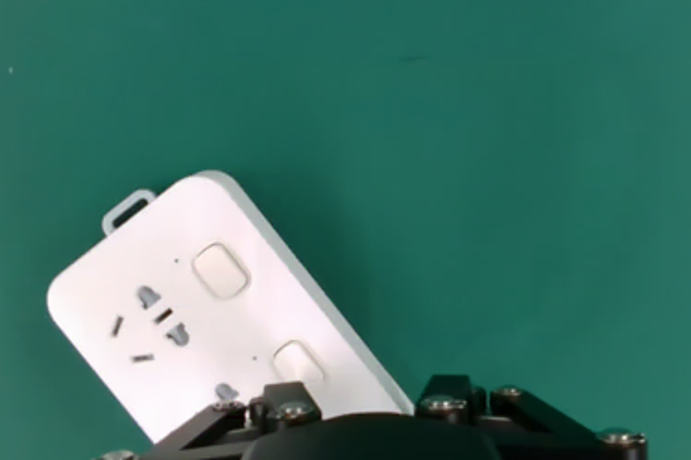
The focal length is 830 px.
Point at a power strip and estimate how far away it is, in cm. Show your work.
Location: (194, 313)
Edge pixels: (131, 414), (307, 274)
Span in pixels = sqrt((307 - 131)^2 + (414 - 274)^2) = 225 px
True span ≈ 7.7 cm
Distance from the camera = focal length * true span / span in pixels = 830 * 7.7 / 225 = 28.4 cm
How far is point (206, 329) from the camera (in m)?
0.28
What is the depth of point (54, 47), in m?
0.30
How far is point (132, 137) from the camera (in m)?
0.30
